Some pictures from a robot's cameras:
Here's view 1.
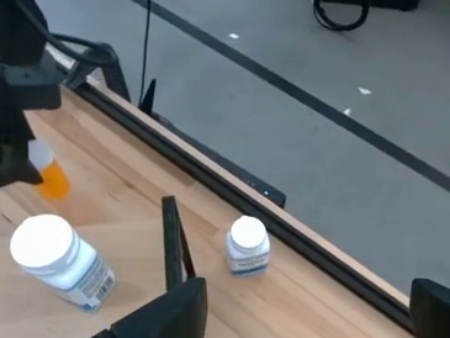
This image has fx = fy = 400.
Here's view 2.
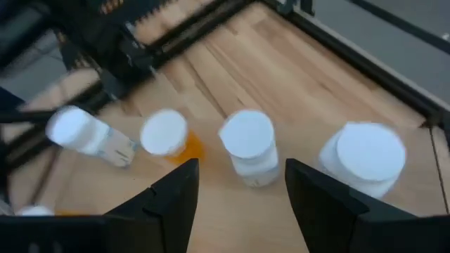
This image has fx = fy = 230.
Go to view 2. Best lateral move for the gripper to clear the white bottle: right.
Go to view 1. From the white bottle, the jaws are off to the right as seen in the photo.
